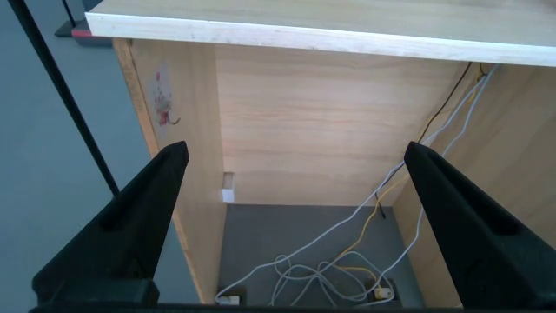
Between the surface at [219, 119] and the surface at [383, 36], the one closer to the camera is the surface at [383, 36].
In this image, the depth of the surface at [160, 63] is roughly 34.5 cm.
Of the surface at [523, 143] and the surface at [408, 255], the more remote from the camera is the surface at [408, 255].
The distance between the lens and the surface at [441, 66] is 83.0 cm.
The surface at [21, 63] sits 161.3 cm from the camera.
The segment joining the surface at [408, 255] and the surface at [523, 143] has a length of 61.7 cm.
